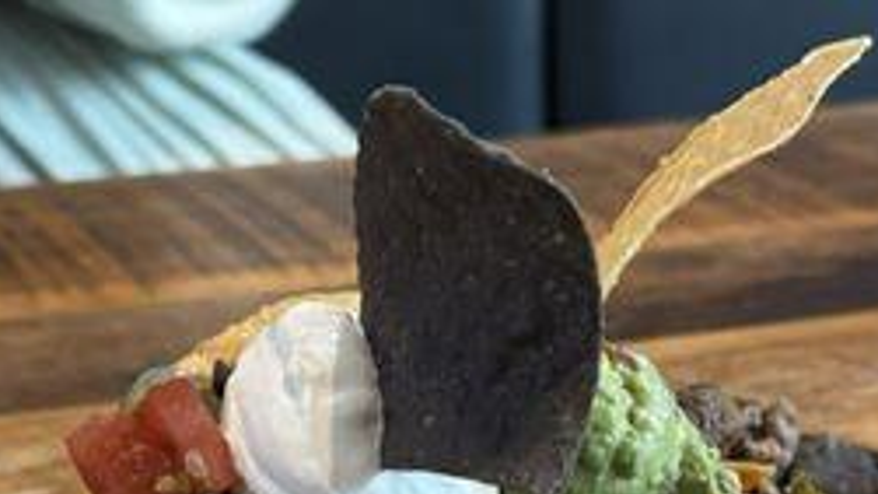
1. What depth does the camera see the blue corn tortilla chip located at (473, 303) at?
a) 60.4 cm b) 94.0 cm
a
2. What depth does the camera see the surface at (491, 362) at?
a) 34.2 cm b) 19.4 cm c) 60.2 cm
c
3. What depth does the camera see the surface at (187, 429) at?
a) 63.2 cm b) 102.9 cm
a
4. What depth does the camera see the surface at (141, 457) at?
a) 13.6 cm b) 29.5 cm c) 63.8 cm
c
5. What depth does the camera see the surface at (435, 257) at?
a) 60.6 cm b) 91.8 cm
a
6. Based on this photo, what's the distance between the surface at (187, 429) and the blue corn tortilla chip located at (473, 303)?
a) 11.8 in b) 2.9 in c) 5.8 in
b
